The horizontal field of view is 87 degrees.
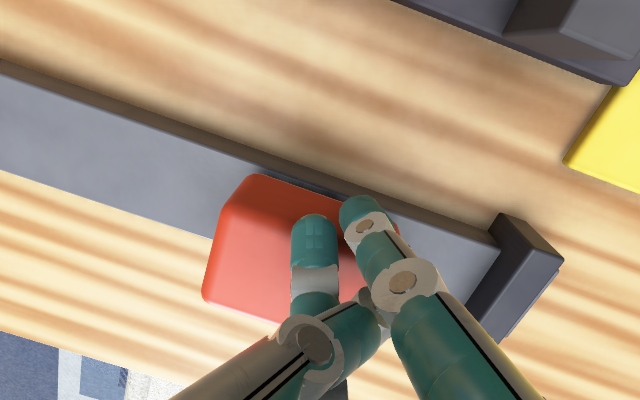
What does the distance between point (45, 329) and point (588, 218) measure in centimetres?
42.6

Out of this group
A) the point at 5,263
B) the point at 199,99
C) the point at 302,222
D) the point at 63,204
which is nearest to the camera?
the point at 302,222

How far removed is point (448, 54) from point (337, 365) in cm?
17.1

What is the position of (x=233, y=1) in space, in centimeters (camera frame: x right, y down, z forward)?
(-4.6, -10.6, 18.1)

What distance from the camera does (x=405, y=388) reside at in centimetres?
29.0

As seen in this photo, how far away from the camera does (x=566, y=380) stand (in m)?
0.27

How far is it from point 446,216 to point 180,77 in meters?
0.18

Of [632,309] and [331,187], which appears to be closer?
[331,187]

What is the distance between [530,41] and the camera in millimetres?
145

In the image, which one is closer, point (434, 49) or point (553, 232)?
point (434, 49)

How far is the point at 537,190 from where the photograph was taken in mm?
211

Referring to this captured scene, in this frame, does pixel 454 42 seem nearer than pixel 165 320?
Yes

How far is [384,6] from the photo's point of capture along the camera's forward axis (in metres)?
0.18

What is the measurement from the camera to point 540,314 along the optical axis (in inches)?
9.78

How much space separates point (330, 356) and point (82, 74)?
0.22m

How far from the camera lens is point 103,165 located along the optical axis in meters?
0.20

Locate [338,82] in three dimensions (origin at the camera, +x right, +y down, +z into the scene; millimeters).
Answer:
(11, -67, 194)

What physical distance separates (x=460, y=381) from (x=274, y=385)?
0.03m

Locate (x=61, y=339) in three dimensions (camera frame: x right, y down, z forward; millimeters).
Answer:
(-226, 122, 296)

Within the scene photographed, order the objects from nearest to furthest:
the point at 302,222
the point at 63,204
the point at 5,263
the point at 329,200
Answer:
the point at 302,222 → the point at 329,200 → the point at 63,204 → the point at 5,263

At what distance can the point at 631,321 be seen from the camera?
24.5cm

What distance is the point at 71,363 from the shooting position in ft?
4.82

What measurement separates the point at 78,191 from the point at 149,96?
0.237 ft
